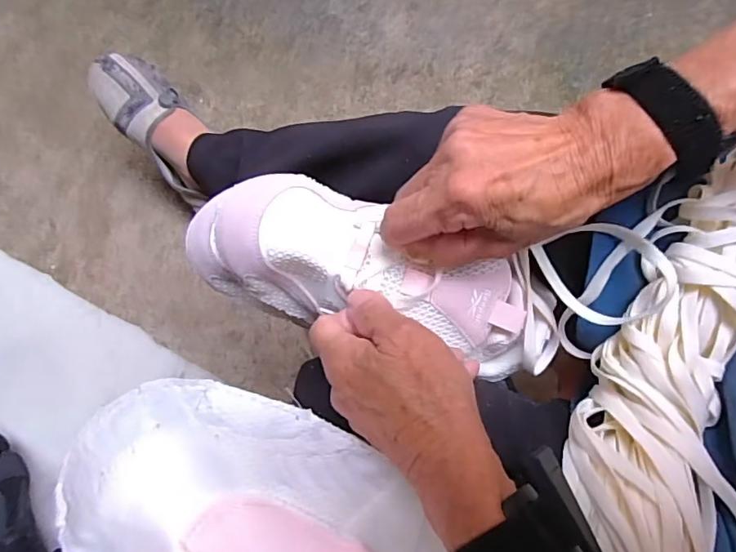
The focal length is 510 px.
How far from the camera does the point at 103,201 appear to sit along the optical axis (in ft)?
2.36

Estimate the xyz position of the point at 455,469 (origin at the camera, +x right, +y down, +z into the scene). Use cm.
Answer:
(3.7, 8.1, 21.4)

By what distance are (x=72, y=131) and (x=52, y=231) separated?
0.501ft

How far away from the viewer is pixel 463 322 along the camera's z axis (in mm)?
311

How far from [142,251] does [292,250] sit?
0.48 metres

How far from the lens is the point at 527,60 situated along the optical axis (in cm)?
75.1

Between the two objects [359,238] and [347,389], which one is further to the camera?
[359,238]

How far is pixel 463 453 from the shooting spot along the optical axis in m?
0.22

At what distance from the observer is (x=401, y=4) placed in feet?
2.55

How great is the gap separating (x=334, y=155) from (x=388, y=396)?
25.1cm

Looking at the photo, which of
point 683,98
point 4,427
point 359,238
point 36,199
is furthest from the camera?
point 36,199

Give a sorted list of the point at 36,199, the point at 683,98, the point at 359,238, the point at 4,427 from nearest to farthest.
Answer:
the point at 683,98, the point at 359,238, the point at 4,427, the point at 36,199

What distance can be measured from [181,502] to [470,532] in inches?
5.92

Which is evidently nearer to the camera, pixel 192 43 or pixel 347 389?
pixel 347 389

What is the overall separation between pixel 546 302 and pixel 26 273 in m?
0.67

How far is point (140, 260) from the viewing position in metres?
0.69

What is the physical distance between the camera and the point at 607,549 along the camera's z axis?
25.1 cm

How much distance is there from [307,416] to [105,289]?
1.699 ft

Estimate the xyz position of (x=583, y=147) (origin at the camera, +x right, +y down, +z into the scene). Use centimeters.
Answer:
(10.3, -6.1, 24.3)

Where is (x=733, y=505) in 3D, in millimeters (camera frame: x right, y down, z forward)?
(189, 118, 262)

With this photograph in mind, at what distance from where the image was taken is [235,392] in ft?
0.90

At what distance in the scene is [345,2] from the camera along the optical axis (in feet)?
2.55

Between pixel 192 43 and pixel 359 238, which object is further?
pixel 192 43
